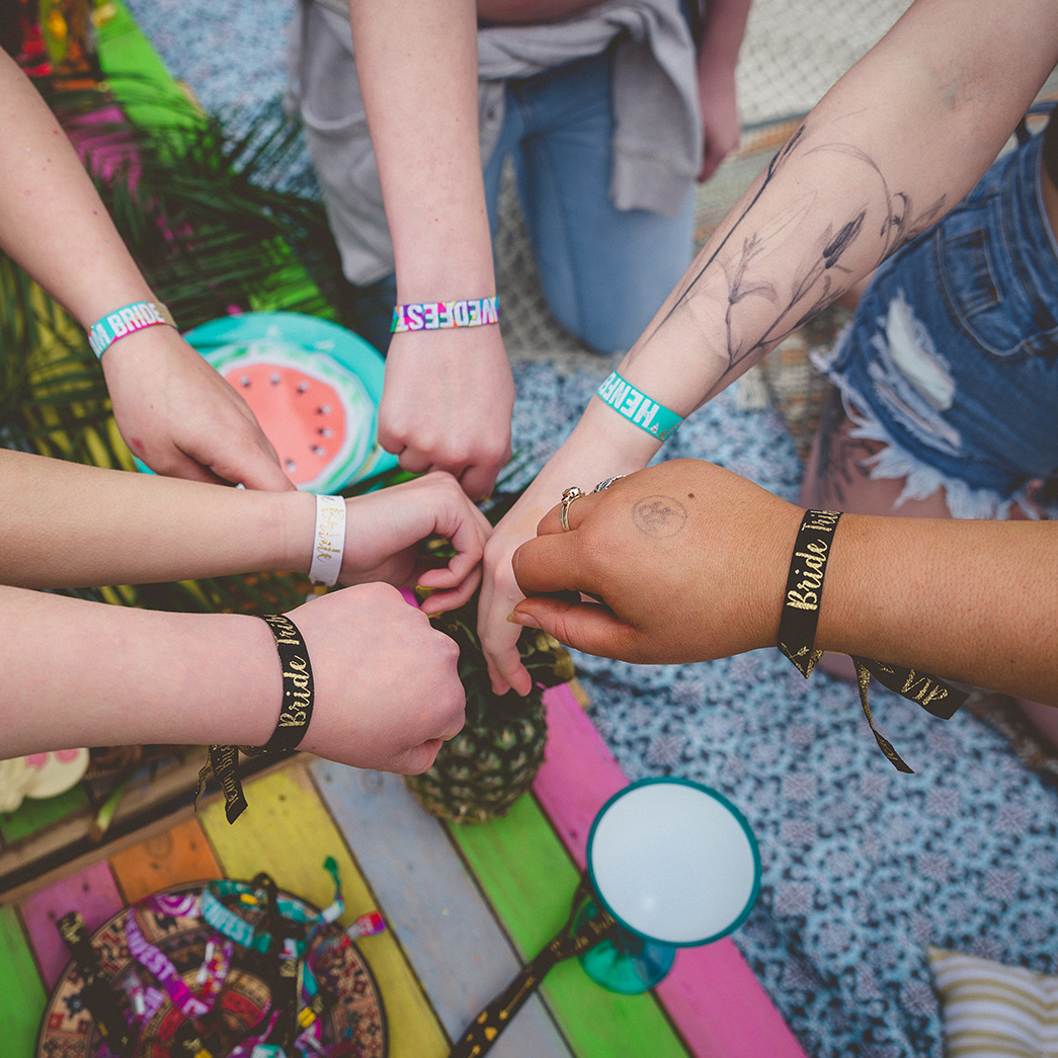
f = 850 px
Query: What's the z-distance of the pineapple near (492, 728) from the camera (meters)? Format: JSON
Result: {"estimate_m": 0.506}
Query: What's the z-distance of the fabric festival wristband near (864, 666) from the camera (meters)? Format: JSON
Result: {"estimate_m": 0.394}
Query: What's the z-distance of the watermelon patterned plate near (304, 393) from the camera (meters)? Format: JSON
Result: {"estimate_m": 0.691}
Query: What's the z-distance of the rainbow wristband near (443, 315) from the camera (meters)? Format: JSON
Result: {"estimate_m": 0.539}
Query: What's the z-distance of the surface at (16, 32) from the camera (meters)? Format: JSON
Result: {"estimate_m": 0.888}
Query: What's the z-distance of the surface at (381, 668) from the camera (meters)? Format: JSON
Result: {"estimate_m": 0.426}
